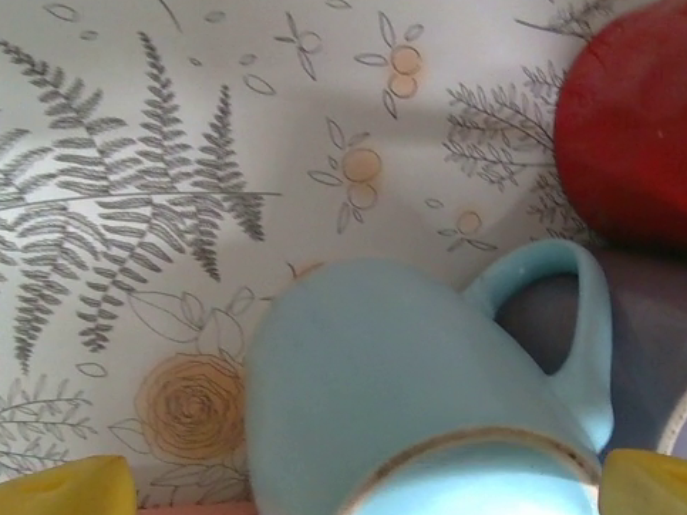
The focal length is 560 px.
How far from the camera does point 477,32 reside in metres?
0.185

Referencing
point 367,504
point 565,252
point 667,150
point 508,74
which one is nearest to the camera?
point 367,504

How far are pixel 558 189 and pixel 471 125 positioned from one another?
4.0cm

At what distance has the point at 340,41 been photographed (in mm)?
179

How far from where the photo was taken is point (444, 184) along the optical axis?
19.1cm

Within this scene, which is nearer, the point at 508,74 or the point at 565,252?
the point at 565,252

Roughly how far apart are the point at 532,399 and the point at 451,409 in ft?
0.058

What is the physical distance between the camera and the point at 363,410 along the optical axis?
0.332ft

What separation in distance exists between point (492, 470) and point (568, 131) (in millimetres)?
134

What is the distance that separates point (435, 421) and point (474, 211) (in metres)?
0.115

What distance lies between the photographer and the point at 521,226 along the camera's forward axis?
0.648 feet

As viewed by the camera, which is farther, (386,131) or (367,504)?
(386,131)

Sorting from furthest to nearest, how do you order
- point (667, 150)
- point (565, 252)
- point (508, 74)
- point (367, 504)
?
point (508, 74)
point (565, 252)
point (667, 150)
point (367, 504)

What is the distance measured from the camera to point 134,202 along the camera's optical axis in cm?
17.6

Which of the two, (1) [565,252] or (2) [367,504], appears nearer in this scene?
(2) [367,504]

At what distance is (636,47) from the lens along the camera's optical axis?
0.530 feet

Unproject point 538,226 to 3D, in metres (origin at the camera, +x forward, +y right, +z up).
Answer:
(0.198, 0.070, 0.011)

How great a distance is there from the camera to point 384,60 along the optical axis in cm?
18.2

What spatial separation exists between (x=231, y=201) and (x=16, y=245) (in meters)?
0.067

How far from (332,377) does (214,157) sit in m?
0.093

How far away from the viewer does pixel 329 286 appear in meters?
0.156

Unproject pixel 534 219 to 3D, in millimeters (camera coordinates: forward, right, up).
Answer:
(198, 69, 13)

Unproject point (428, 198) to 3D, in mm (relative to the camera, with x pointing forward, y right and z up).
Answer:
(191, 29, 20)
